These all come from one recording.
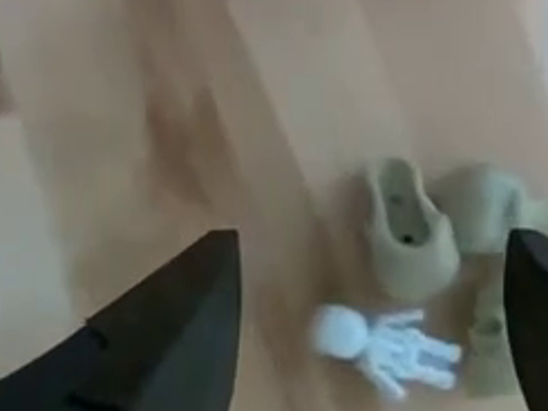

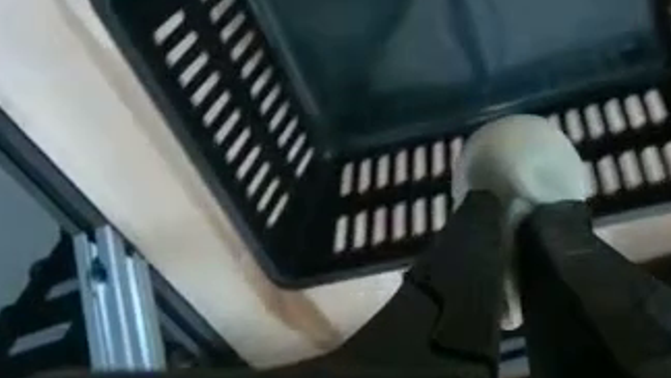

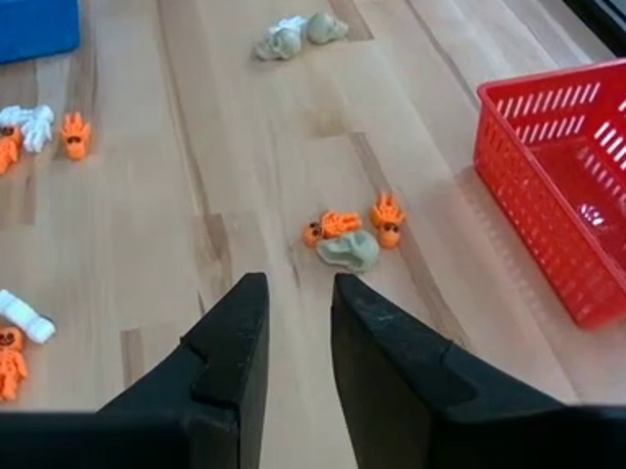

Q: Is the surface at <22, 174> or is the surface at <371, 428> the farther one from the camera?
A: surface at <22, 174>
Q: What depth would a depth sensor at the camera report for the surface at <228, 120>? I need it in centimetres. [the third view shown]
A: 36.5
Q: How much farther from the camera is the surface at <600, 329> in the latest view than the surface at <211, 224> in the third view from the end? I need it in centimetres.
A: 13.0
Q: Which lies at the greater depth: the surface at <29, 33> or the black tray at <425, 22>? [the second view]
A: surface at <29, 33>
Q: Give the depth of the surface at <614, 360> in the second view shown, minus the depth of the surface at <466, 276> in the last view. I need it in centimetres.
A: -25.3
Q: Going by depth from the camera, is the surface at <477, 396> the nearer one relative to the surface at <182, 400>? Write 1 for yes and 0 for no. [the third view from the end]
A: 0
